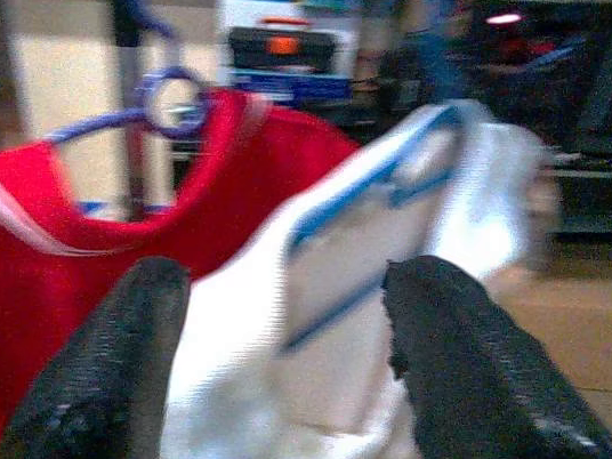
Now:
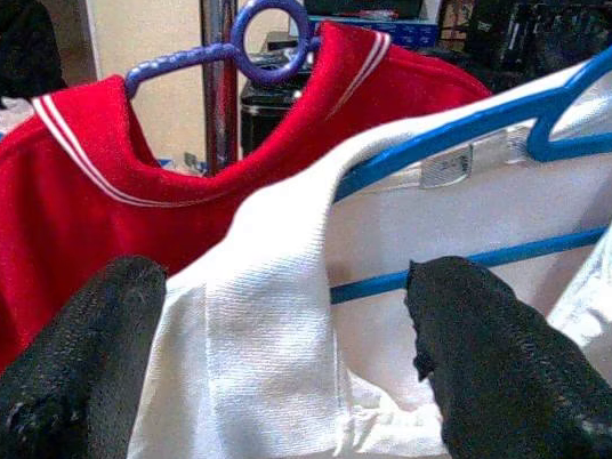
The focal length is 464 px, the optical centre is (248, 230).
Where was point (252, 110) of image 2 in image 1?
[179, 157]
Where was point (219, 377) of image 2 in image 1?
hidden
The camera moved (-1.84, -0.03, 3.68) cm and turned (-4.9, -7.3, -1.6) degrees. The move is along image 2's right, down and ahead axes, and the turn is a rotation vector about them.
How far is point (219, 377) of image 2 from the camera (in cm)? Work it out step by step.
Match in image 1: hidden, so can't triangulate
Estimated depth: about 14.5 cm
